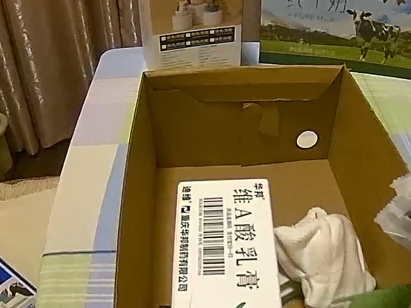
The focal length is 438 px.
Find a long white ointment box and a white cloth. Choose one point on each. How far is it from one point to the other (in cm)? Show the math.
Long white ointment box: pixel (227, 274), depth ~ 15.4 cm
White cloth: pixel (324, 250), depth ~ 34.6 cm
Offset across the image ~ 7.8 cm
Depth offset = 34.6 - 15.4 = 19.2 cm
Total distance = sqrt(offset across the image**2 + depth offset**2) = sqrt(7.8**2 + 19.2**2) = 20.7 cm
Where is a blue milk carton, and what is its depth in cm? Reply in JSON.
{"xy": [347, 5], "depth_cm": 59.8}
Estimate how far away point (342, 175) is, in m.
0.470
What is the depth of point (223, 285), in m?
0.151
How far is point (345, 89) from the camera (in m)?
0.433
